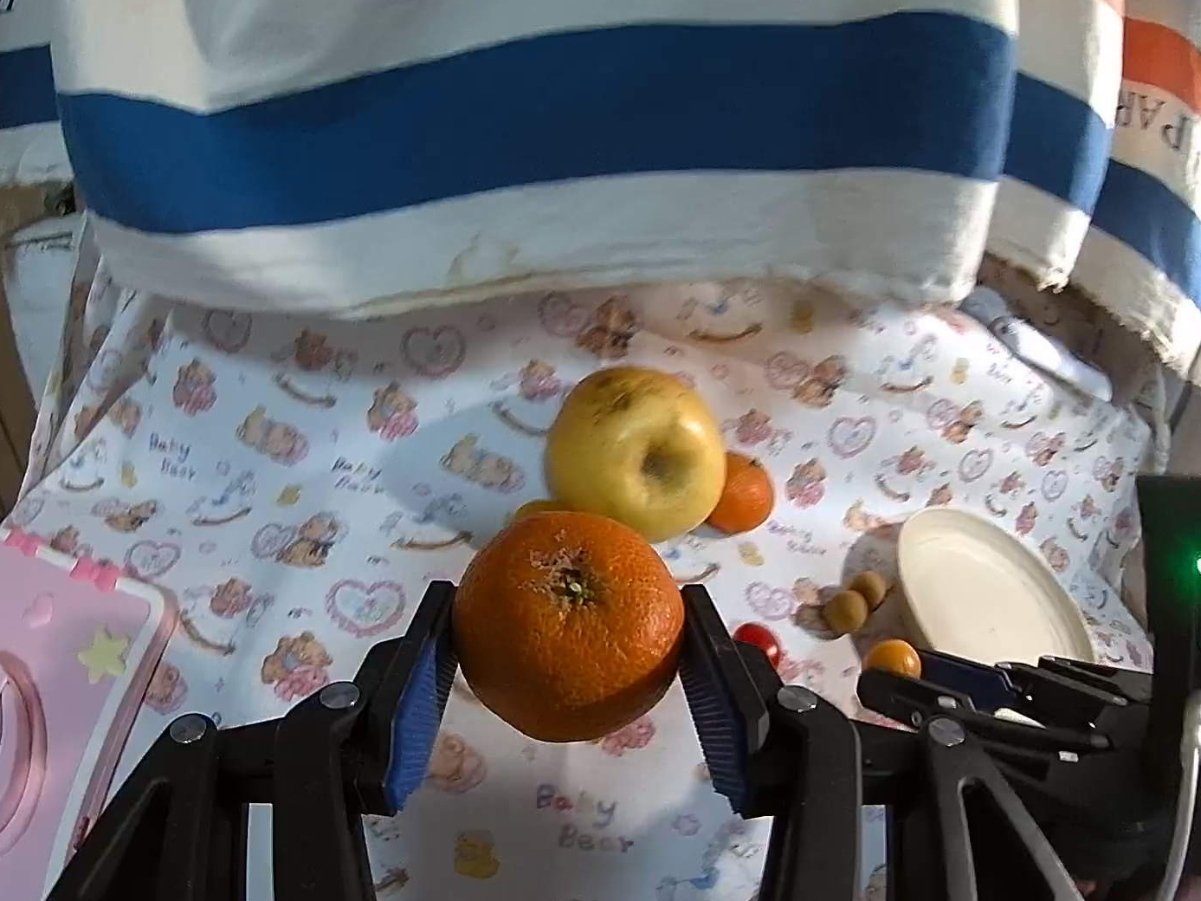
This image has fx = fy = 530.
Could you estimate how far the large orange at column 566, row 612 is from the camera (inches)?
3.7
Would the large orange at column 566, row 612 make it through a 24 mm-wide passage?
no
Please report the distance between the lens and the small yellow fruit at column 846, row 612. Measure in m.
0.237
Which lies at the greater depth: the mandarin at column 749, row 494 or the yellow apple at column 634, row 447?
mandarin
